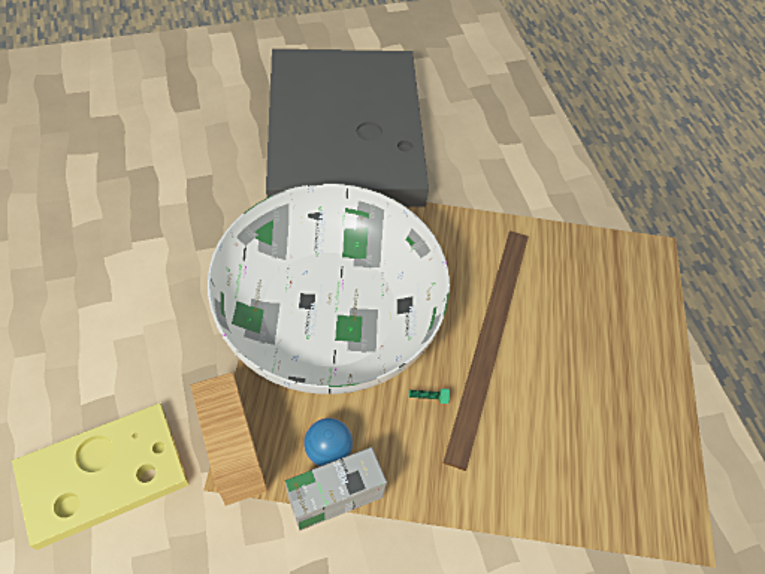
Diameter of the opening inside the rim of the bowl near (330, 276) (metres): 0.21
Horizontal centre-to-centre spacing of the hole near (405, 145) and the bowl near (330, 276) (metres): 0.20
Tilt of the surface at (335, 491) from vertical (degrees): 89
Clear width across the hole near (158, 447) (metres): 0.01
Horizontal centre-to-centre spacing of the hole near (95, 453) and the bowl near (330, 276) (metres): 0.23
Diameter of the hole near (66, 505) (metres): 0.02
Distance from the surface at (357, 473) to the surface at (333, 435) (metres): 0.04
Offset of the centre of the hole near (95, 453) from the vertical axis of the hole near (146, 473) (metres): 0.05
